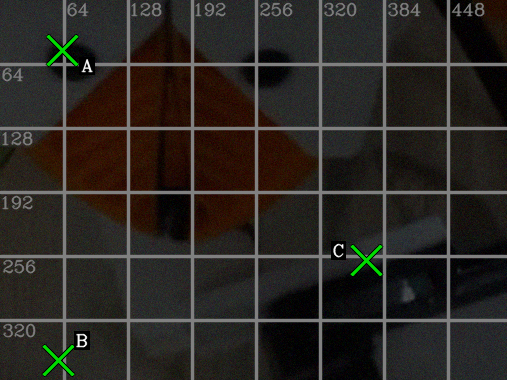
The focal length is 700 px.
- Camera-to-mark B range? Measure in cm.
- Around 36.3 centimeters.
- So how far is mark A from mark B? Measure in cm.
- I get 26.4 centimeters.
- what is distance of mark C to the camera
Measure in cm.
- It's roughly 18.2 centimeters from the lens.
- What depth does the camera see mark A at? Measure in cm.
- Maybe 13.6 centimeters.
